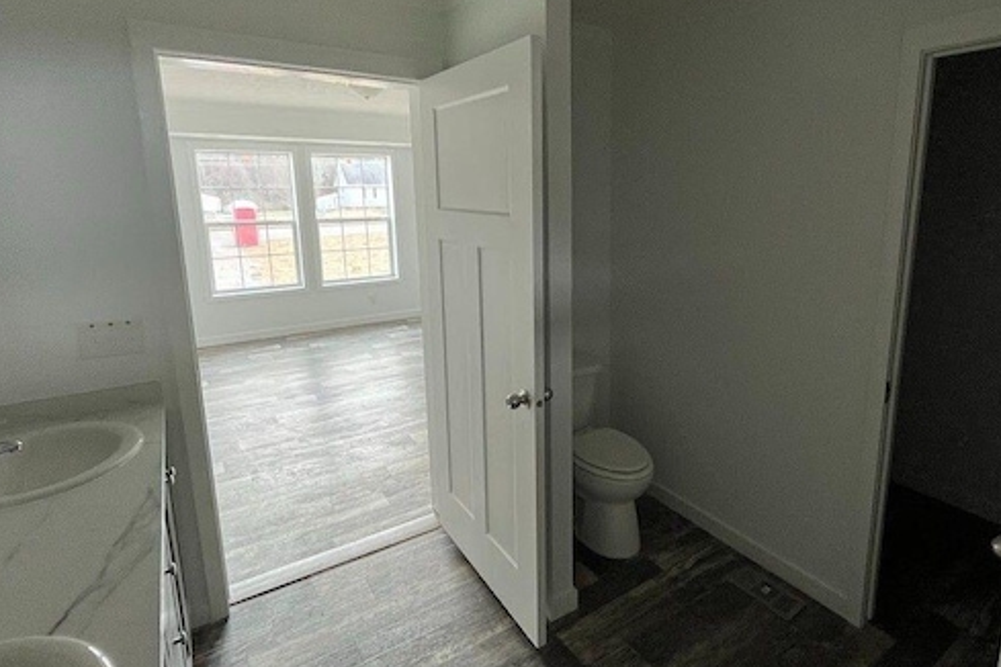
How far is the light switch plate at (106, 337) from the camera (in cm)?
167.9
